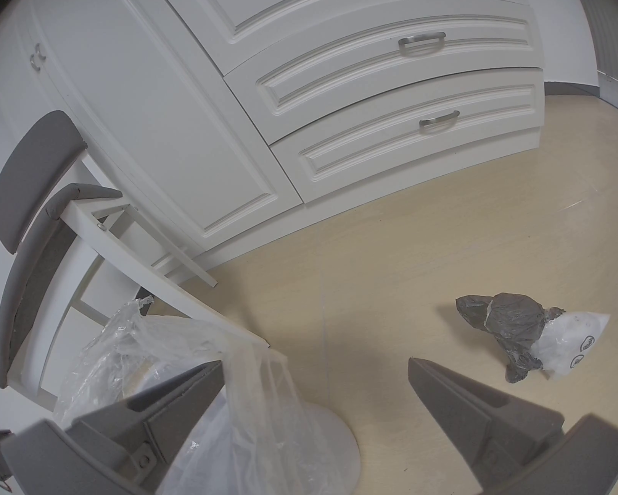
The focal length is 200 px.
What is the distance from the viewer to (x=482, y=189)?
1.270ft

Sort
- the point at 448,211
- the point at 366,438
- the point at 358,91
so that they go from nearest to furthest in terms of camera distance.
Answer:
the point at 366,438, the point at 358,91, the point at 448,211

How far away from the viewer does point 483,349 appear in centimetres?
20.6

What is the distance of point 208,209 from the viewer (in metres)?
0.550

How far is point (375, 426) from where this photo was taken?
211 mm

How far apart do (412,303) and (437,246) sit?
0.458 ft

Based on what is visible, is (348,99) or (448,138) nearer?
(348,99)

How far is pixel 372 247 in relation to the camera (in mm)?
443

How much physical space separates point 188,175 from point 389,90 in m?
0.528

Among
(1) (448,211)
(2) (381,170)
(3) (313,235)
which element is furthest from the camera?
(3) (313,235)

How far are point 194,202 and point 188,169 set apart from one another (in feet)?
0.341

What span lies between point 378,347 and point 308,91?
50.5 cm

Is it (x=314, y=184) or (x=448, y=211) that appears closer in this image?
(x=448, y=211)

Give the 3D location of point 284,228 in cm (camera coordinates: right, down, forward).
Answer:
(-7.7, -6.0, 62.2)

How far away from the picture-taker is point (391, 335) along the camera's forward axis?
0.968 ft

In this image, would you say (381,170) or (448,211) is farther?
(381,170)

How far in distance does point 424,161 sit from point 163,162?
2.270ft

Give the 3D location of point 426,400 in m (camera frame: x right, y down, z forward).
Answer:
(0.053, 0.068, 0.065)

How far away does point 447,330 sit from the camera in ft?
0.833

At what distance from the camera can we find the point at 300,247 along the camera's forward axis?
570mm

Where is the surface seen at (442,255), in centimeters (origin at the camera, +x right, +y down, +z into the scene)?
(26.2, 1.2, 34.1)

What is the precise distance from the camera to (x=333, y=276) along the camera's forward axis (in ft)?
1.449

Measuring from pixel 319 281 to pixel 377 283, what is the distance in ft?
0.447
